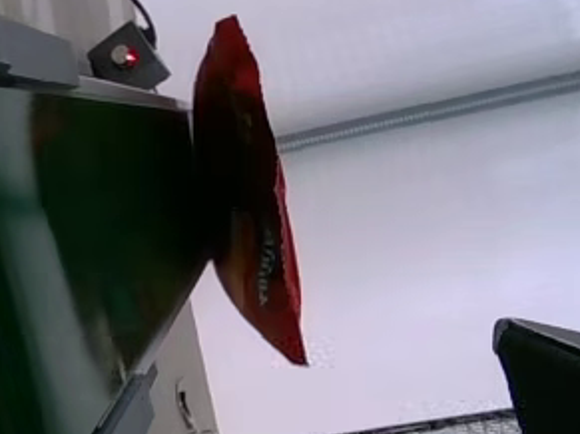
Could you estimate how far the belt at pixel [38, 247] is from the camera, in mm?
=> 143
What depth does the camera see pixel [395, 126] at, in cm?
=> 89.3
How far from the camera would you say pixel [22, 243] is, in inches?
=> 5.4
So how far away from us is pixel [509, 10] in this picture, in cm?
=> 87.9
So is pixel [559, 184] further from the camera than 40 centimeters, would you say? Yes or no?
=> yes
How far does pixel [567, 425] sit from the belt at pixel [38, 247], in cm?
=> 9.5
